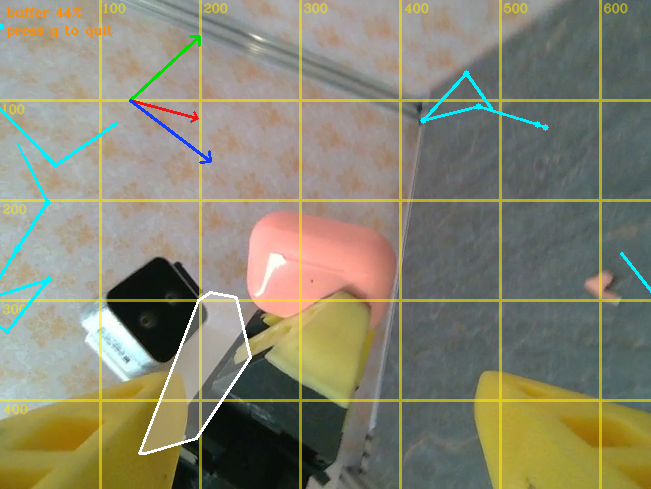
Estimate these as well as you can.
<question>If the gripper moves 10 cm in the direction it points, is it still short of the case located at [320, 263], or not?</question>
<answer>no</answer>
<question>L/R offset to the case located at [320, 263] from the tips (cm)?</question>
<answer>left by 0.4</answer>
